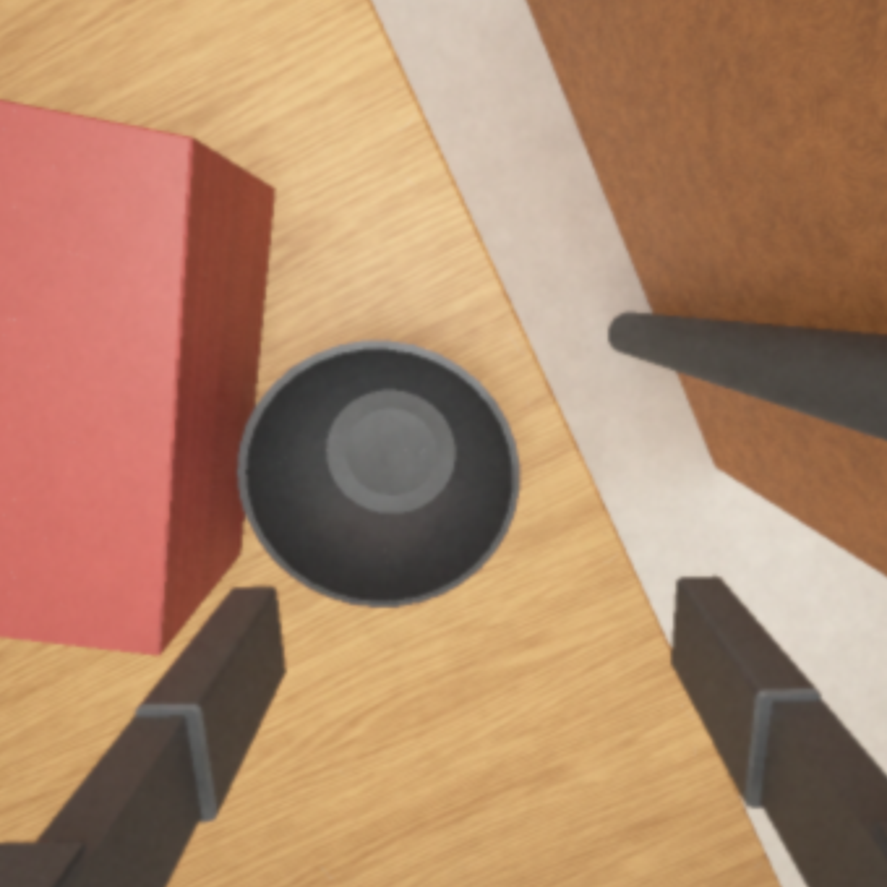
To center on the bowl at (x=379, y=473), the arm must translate left.
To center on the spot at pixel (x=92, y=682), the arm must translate left.
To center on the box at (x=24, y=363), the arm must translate left.
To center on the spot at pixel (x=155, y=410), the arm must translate left.
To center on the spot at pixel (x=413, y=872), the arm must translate left.
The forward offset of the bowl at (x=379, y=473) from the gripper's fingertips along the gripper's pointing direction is 14.6 cm.
